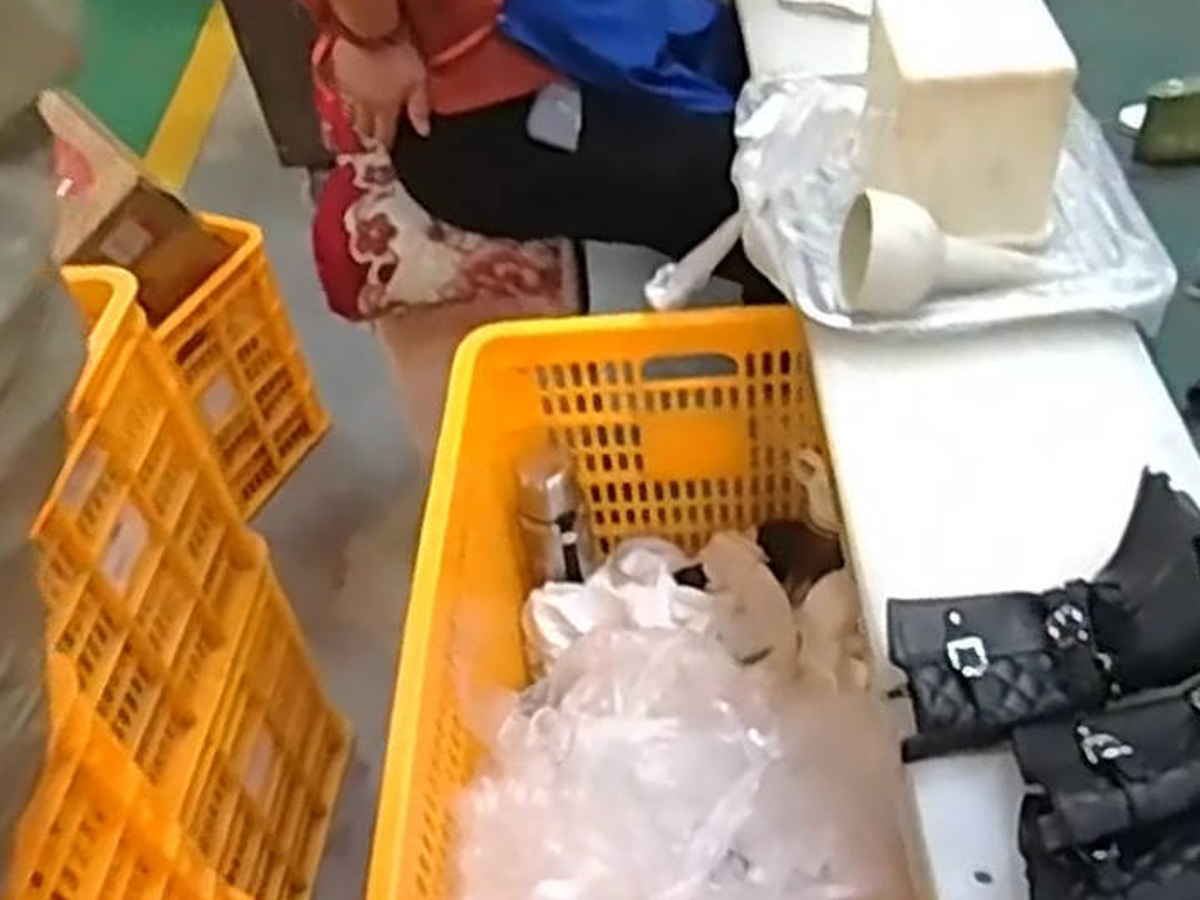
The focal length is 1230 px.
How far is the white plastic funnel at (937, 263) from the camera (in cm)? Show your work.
Edge pixels: (852, 200), (1029, 279)
Real size ≈ 14.3 cm
Apparent size = √((1029 − 852)² + (279 − 200)²) = 194 px
Distance from the camera = focal length × real size / apparent size = 1230 × 14.3 / 194 = 90.7 cm
